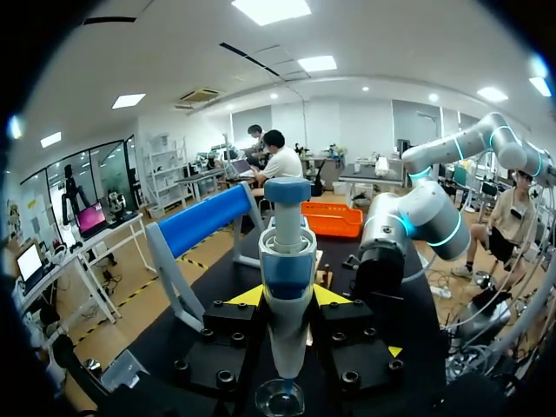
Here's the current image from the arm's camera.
Where along the depth axis is the point at (190, 301), counting from the camera, in meters? -> Roughly 0.274m.
Tell which is farther away: the point at (269, 171) or the pipette at (287, 261). -> That's the point at (269, 171).
Give the 3D distance separating the pipette at (287, 261) and the point at (222, 76). I need it in meters. -> I'd say 3.777m.
